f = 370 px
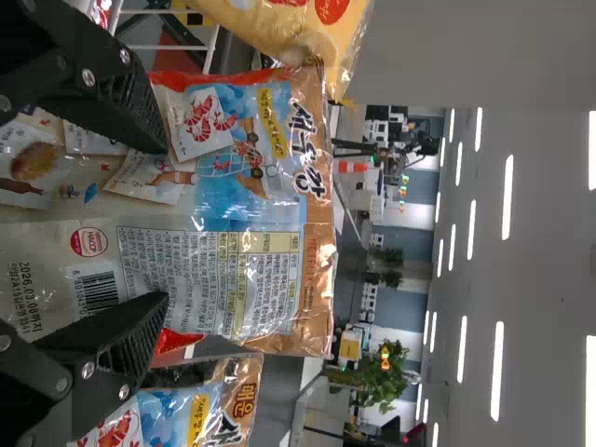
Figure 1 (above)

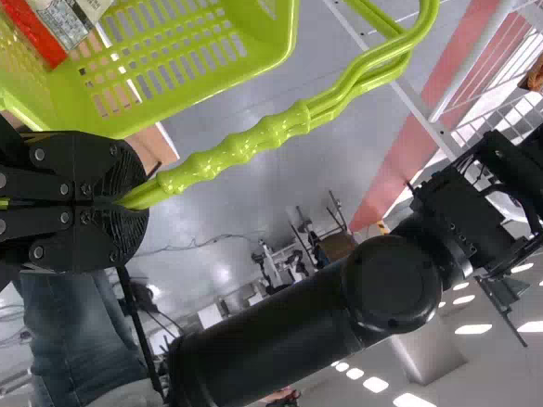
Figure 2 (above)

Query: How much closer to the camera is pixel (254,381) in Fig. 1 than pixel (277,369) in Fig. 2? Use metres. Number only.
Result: 0.118
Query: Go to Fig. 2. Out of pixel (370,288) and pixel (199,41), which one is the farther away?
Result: pixel (199,41)
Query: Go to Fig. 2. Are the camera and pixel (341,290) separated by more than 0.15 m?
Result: Yes.
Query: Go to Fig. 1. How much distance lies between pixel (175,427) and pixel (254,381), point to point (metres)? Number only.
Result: 0.039
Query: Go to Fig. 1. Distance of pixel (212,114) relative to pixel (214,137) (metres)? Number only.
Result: 0.012
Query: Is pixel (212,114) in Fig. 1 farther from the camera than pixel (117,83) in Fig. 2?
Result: No.
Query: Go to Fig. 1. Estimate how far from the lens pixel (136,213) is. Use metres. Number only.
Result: 0.134
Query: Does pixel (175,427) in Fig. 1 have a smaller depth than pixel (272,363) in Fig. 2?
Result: Yes.
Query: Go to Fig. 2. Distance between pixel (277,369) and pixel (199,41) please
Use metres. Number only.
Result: 0.320
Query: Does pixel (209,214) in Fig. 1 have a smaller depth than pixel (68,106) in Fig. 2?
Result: Yes.
